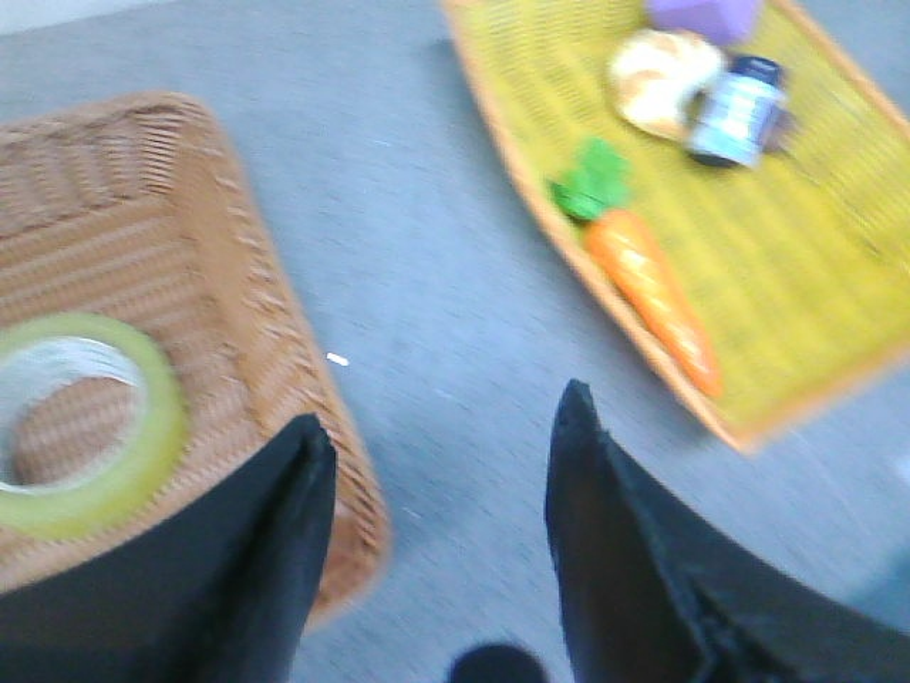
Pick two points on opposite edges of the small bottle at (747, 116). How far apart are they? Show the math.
Physical size ≈ 5.5 cm
Opposite edges: (707, 97), (772, 129)
Apparent size = √((772 − 707)² + (129 − 97)²) = 72 px
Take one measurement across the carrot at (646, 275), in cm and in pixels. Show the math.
Physical size ≈ 12.7 cm
Opposite edges: (600, 218), (719, 365)
Apparent size = √((719 − 600)² + (365 − 218)²) = 189 px
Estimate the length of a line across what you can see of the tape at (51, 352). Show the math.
Physical size ≈ 10.9 cm
Opposite edges: (93, 315), (93, 530)
Apparent size = 530 − 315 = 215 px
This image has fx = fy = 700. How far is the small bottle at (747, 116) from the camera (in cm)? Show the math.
Distance from the camera = focal length × physical size ÷ apparent size = 700 × 5.5 ÷ 72 = 53.5 cm
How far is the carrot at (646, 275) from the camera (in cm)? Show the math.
Distance from the camera = focal length × physical size ÷ apparent size = 700 × 12.7 ÷ 189 = 47.0 cm
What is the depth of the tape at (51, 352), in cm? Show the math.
Distance from the camera = focal length × physical size ÷ apparent size = 700 × 10.9 ÷ 215 = 35.5 cm
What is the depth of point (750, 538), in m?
0.432
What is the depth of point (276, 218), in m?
0.493
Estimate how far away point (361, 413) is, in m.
0.434
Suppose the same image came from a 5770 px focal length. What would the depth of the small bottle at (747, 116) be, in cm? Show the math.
Distance from the camera = focal length × physical size ÷ apparent size = 5770 × 5.5 ÷ 72 = 440.8 cm
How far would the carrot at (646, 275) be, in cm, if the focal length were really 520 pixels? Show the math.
Distance from the camera = focal length × physical size ÷ apparent size = 520 × 12.7 ÷ 189 = 34.9 cm
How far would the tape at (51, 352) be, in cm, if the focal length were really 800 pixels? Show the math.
Distance from the camera = focal length × physical size ÷ apparent size = 800 × 10.9 ÷ 215 = 40.6 cm
